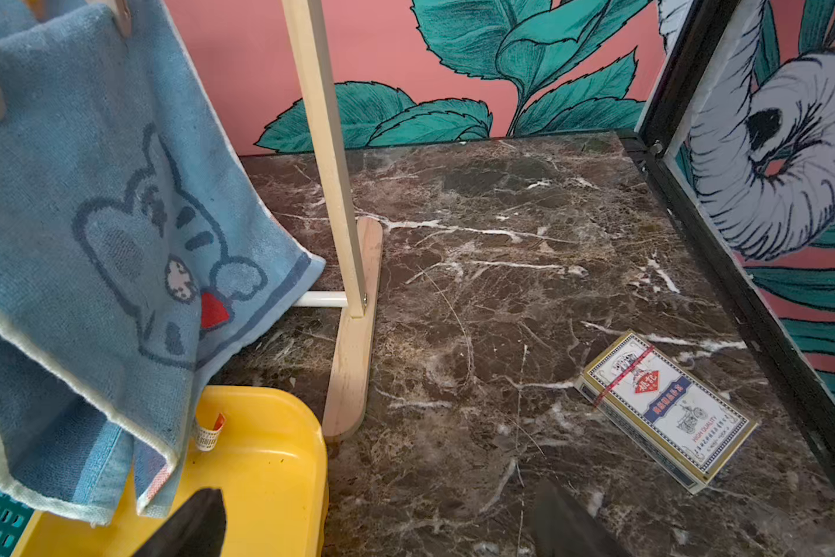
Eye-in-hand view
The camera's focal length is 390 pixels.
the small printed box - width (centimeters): 5.9
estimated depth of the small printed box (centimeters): 25.2
